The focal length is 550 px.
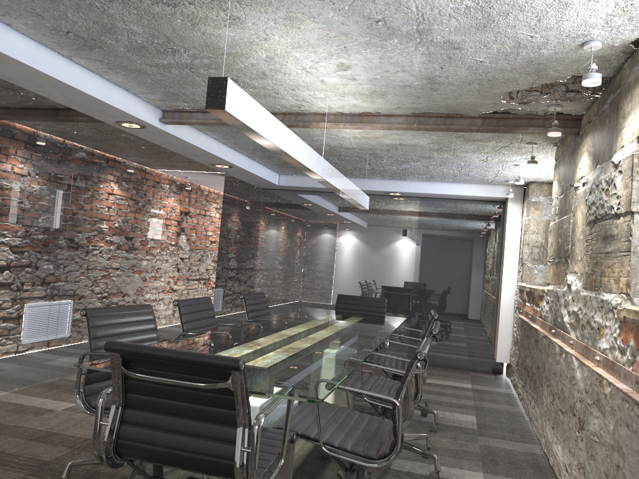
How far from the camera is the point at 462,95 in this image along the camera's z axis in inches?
124

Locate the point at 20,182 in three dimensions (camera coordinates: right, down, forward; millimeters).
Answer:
(-2160, -412, 3994)

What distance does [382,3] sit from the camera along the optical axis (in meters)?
2.12

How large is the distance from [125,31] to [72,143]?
85.3 inches

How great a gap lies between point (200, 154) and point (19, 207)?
5.25 ft

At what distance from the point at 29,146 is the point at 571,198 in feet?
12.4

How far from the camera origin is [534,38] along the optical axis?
232 centimetres

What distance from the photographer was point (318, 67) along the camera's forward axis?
2.88 m

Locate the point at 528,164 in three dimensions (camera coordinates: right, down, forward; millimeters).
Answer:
(1566, -558, 4140)

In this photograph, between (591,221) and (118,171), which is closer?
(591,221)

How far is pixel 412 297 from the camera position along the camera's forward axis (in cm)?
670

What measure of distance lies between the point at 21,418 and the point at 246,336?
1.67 m

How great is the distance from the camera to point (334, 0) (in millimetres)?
2129

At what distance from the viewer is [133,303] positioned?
217 inches

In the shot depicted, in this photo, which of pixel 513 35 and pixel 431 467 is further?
pixel 431 467

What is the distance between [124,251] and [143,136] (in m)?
1.35

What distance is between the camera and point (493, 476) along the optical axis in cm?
316

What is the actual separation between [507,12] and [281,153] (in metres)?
1.11

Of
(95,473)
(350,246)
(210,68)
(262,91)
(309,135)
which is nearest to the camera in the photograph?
(95,473)

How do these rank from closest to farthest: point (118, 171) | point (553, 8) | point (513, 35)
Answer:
point (553, 8), point (513, 35), point (118, 171)

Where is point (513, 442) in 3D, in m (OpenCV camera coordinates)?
(1.35, 1.41, 3.83)

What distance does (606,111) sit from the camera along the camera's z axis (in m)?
2.73

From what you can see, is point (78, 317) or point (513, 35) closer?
point (513, 35)
